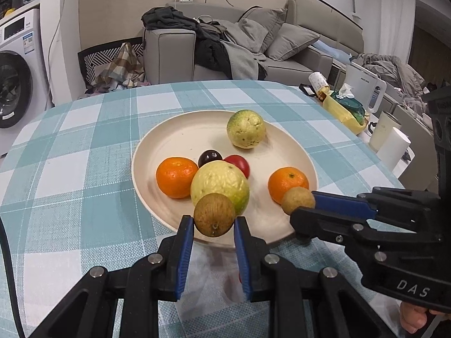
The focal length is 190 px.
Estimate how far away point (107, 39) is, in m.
1.464
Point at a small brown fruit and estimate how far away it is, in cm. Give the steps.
Pixel: (214, 211)
Edges: (205, 235), (222, 194)
Size in the image = sqrt((222 - 205)^2 + (235 - 194)^2) = 44 px
True size ≈ 3.0 cm
Depth = focal length * true size / size in the image = 190 * 3.0 / 44 = 13.0 cm
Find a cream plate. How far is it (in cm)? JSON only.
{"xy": [186, 134], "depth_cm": 28.5}
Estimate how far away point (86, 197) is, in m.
0.198
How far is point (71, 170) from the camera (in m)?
0.224
